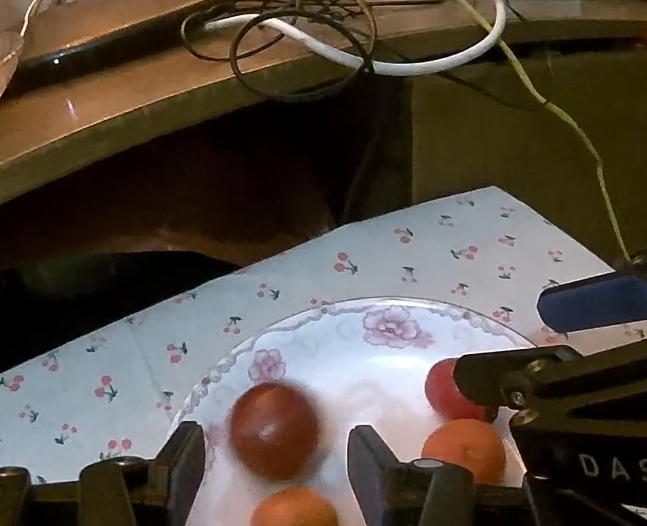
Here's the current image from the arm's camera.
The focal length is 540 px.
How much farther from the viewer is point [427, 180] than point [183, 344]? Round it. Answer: 8 centimetres
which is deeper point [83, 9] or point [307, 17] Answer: point [83, 9]
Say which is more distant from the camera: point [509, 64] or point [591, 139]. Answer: point [591, 139]
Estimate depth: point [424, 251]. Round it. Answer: 33 centimetres
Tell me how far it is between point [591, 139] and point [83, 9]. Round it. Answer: 43 centimetres
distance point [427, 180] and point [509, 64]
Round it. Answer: 10 centimetres
